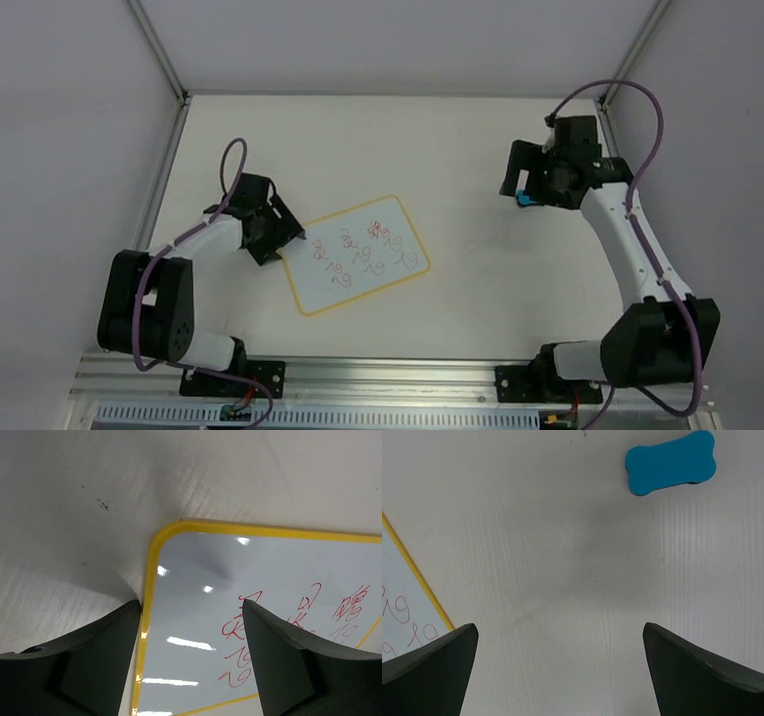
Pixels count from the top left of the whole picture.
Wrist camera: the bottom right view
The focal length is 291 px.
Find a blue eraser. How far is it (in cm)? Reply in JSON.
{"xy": [670, 462], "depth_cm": 24.5}
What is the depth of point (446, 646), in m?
0.113
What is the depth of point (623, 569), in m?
0.293
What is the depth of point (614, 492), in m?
0.275
